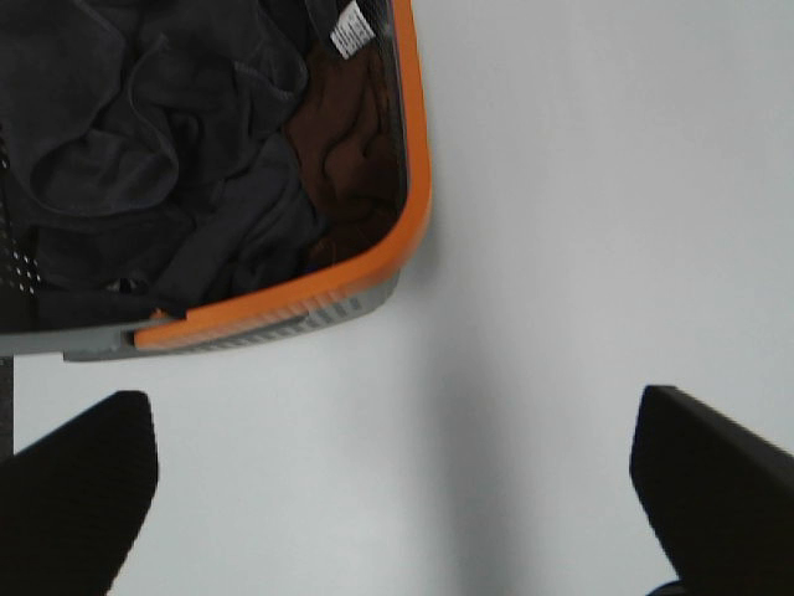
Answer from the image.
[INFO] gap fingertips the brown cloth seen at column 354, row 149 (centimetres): 27.4
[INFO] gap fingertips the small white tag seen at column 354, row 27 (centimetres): 34.3
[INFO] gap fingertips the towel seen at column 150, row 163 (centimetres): 34.9
